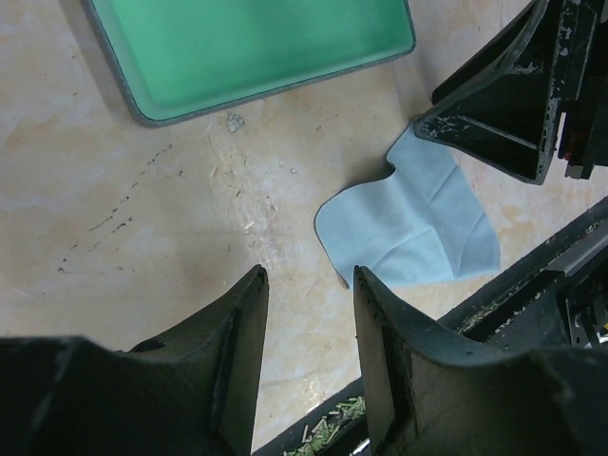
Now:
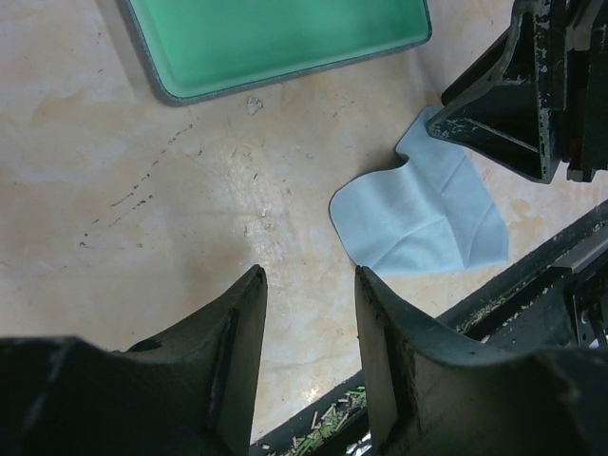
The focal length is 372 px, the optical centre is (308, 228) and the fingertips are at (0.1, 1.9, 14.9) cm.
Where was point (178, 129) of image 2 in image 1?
[157, 150]
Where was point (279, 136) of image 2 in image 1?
[262, 152]
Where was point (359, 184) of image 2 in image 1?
[344, 197]
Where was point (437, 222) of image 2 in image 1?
[425, 233]
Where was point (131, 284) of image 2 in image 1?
[112, 308]
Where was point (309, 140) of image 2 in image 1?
[292, 155]
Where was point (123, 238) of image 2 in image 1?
[102, 262]
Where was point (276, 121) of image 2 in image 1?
[258, 137]
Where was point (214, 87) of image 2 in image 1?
[192, 108]
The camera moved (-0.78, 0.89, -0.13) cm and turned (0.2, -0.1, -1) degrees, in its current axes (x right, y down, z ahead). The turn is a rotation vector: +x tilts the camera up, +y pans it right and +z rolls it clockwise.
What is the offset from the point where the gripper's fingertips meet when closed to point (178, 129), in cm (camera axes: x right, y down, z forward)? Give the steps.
In image 1: (157, 150)
Lens distortion: small
Without the rotation = (157, 150) rotated by (-0.2, 0.1, 1) degrees = (159, 149)
Parallax in y = 149 - 129 = 20 px
Pixels from centre = 149 - 228 = -79 px
Depth = (focal length * move down - pixels from centre * move ahead) / parallax = (372 * 0.89 - (-79) * (-0.13)) / 20 = (331.08 - 10.27) / 20 = 320.81 / 20 = 16.0 cm
Right of the camera = (x - centre x) * depth / focal length = (178 - 308) * 16.0 / 372 = -5.6 cm
Down from the camera = (y - centre y) * depth / focal length = (129 - 228) * 16.0 / 372 = -4.3 cm
From the fingertips = (right, down, depth) - fingertips = (-5.6, -4.3, 16.0) - (0.1, 1.9, 14.9) = (-5.7, -6.2, 1.1) cm
Would the fingertips close on that exact spot? no
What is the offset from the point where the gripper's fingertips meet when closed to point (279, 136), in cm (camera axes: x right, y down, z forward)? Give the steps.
In image 1: (262, 152)
Lens distortion: small
Without the rotation = (262, 152) rotated by (-0.2, 0.1, 1) degrees = (264, 153)
Parallax in y = 153 - 136 = 17 px
Pixels from centre = 153 - 228 = -75 px
Depth = (focal length * move down - pixels from centre * move ahead) / parallax = (372 * 0.89 - (-75) * (-0.13)) / 17 = (331.08 - 9.75) / 17 = 321.33 / 17 = 18.9 cm
Right of the camera = (x - centre x) * depth / focal length = (279 - 308) * 18.9 / 372 = -1.5 cm
Down from the camera = (y - centre y) * depth / focal length = (136 - 228) * 18.9 / 372 = -4.7 cm
From the fingertips = (right, down, depth) - fingertips = (-1.5, -4.7, 18.9) - (0.1, 1.9, 14.9) = (-1.6, -6.6, 4.0) cm
Would the fingertips close on that exact spot? no
